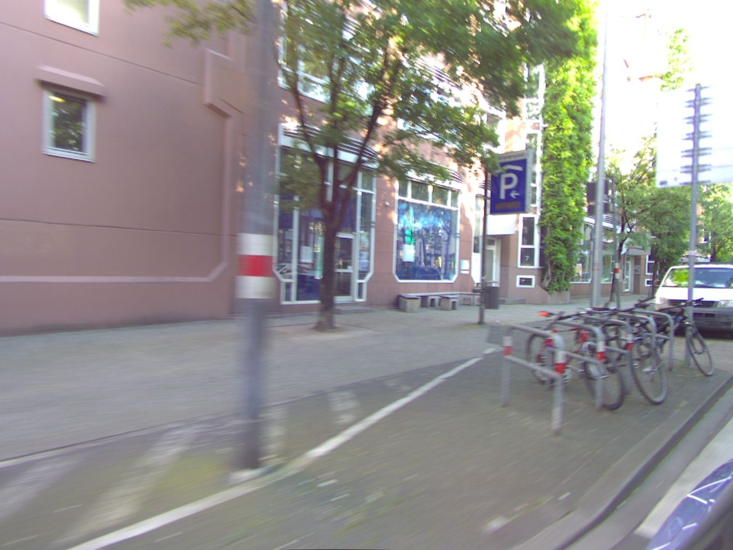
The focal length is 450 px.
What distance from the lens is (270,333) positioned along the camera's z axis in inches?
365

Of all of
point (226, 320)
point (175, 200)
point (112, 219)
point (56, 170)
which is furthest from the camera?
point (226, 320)

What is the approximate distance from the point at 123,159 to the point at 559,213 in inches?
697

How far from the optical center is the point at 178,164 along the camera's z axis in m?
10.4

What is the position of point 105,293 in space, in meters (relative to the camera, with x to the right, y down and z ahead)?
(-5.52, 0.37, 9.27)

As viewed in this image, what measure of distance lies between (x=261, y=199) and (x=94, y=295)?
467cm

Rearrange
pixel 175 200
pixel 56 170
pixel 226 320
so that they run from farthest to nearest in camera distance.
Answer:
pixel 226 320 > pixel 175 200 > pixel 56 170

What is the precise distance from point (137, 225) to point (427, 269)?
1076cm

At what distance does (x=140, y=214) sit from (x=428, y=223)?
10.7 m

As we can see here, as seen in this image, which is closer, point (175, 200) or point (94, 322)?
point (94, 322)

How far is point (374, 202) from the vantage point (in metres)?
15.1

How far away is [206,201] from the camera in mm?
10962

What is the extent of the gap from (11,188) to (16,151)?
2.23 feet

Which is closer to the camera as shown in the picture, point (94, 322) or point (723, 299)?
point (94, 322)

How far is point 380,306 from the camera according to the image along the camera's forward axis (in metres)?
15.4

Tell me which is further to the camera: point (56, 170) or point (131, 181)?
point (131, 181)

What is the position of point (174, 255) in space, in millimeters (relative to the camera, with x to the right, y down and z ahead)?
(-4522, -451, 10428)

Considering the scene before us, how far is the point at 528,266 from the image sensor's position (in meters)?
21.0

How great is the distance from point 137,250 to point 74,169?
78.6 inches

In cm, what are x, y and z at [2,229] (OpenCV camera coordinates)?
(-679, -82, 806)

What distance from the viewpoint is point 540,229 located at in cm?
2047

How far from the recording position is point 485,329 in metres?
11.0

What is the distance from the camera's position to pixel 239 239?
11.6 m
